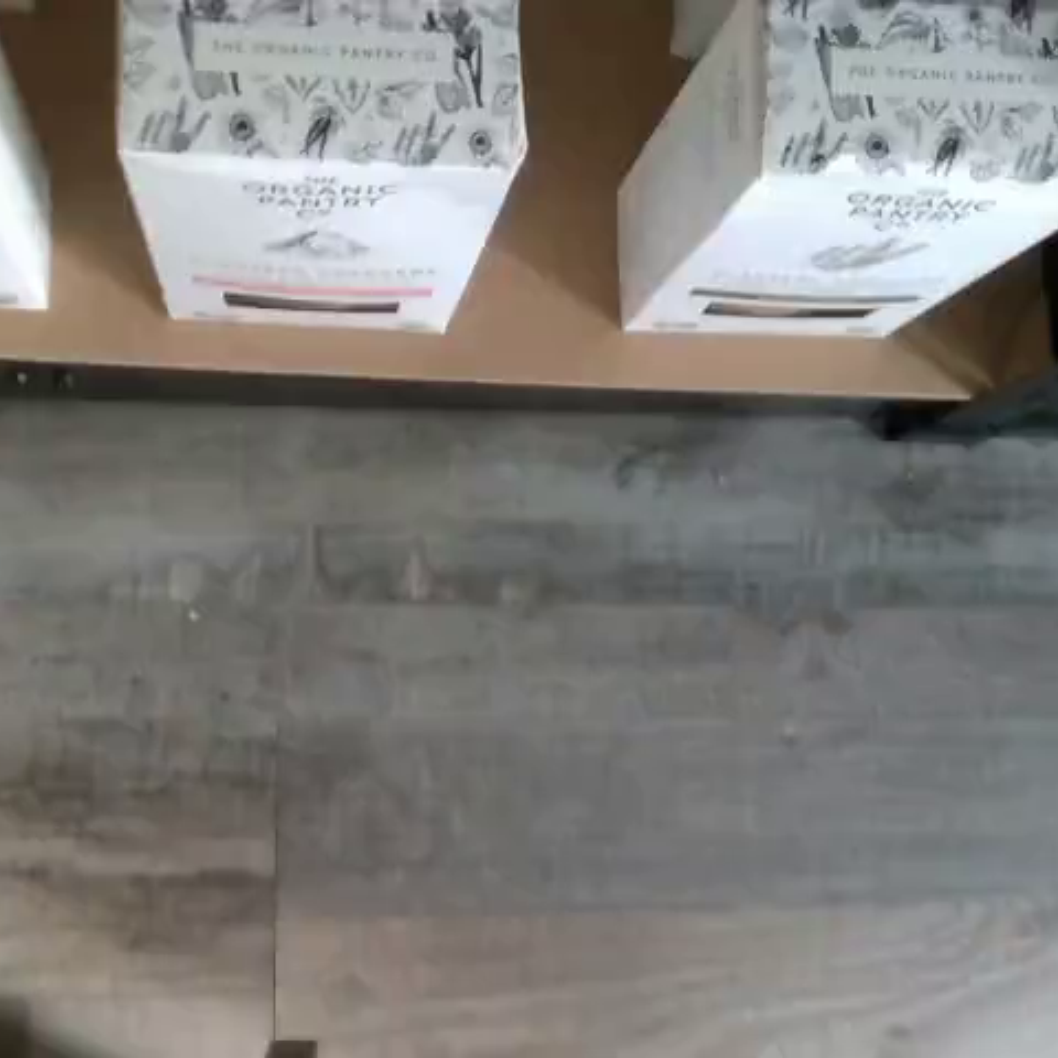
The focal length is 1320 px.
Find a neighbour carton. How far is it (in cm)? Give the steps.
Pixel: (322, 168)
Edges: (122, 166), (521, 166)
Span in pixels = 521 − 122 = 399 px
Actual span ≈ 12.0 cm
Depth = focal length × actual span / span in pixels = 1320 × 12.0 / 399 = 39.7 cm
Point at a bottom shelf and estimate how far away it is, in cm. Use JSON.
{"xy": [364, 351], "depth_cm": 57.8}
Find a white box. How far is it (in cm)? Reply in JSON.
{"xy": [860, 177], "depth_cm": 41.5}
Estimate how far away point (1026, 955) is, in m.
0.65
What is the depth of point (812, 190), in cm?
42.4
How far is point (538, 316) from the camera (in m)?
0.59
